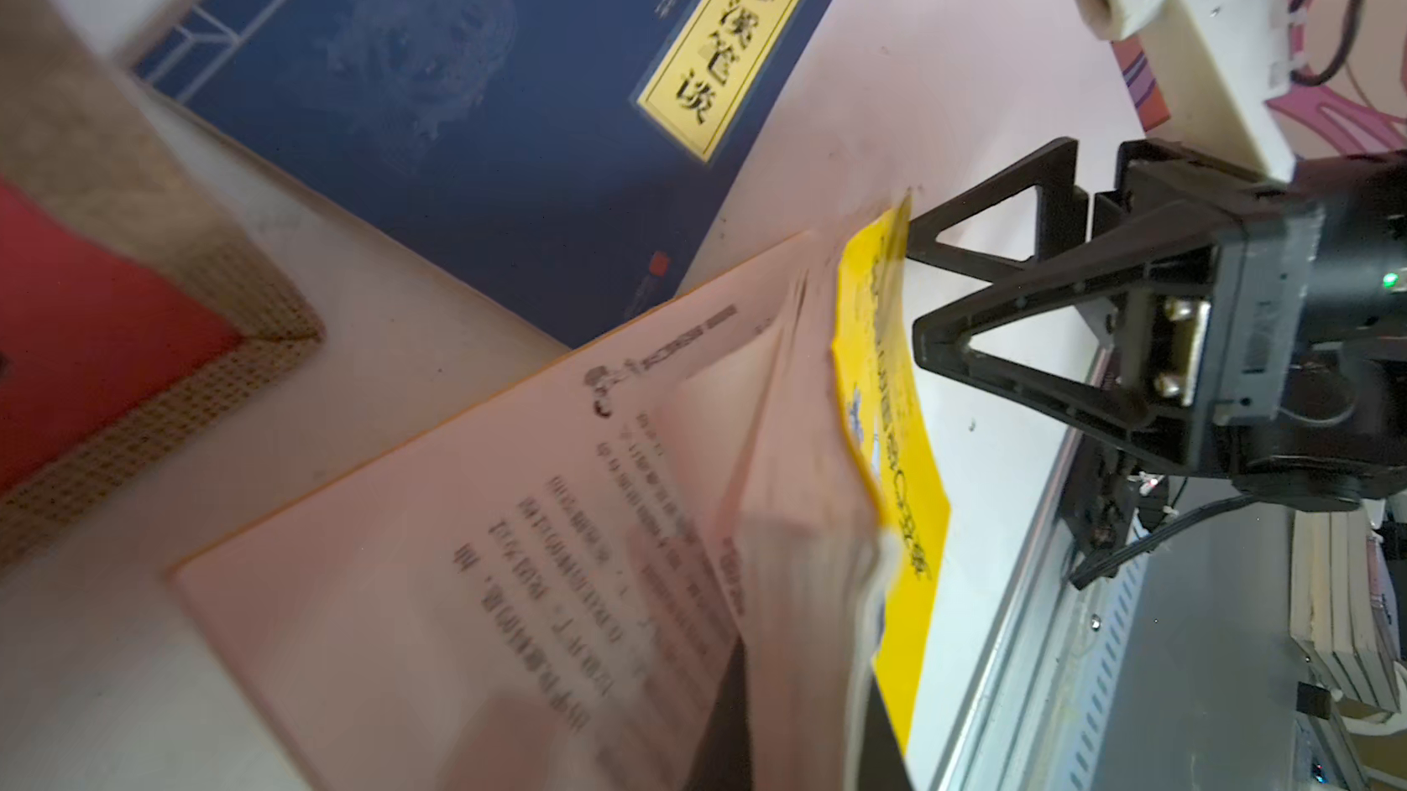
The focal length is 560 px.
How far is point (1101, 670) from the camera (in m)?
0.356
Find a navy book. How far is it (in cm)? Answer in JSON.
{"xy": [500, 46], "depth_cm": 16.7}
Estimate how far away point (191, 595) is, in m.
0.123
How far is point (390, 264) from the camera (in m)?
0.152
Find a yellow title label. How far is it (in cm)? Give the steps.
Position in the image: (696, 88)
Endpoints: (690, 16), (764, 59)
Span in pixels = sqrt((764 - 690)**2 + (59 - 16)**2) = 86 px
Actual span ~ 3.1 cm
Depth = focal length * actual span / span in pixels = 560 * 3.1 / 86 = 20.2 cm
